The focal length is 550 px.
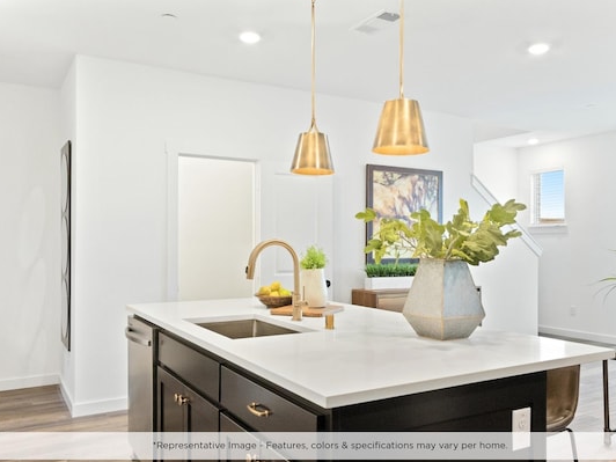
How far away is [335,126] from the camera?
17.3 ft

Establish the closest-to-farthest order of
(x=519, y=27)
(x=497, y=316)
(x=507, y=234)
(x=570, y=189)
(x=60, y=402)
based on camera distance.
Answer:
(x=507, y=234)
(x=519, y=27)
(x=60, y=402)
(x=497, y=316)
(x=570, y=189)

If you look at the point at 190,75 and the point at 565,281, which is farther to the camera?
the point at 565,281

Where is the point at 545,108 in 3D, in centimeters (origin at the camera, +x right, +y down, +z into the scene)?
(250, -129, 564)

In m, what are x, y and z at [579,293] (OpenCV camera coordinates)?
(3.66, 0.84, 7.19)

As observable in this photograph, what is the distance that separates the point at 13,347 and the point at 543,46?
502 centimetres

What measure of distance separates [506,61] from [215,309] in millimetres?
2982

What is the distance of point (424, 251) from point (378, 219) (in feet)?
12.0

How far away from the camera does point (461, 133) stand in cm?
608

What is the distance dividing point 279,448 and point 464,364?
0.55 m

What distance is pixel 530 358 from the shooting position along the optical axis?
158 centimetres

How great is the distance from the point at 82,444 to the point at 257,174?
2.51 metres

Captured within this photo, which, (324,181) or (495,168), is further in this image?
(495,168)

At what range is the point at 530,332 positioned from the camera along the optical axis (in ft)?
20.8

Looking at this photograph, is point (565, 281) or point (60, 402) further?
point (565, 281)

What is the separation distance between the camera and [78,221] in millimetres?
4172

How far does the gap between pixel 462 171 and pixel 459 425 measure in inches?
196

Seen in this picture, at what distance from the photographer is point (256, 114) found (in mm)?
4874

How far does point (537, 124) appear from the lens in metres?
6.43

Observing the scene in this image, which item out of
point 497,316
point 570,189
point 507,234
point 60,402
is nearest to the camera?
point 507,234

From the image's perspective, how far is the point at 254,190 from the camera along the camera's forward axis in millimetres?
4966

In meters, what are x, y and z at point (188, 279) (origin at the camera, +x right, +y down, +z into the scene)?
(-1.37, 0.56, 6.29)

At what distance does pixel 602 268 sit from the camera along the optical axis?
692 cm
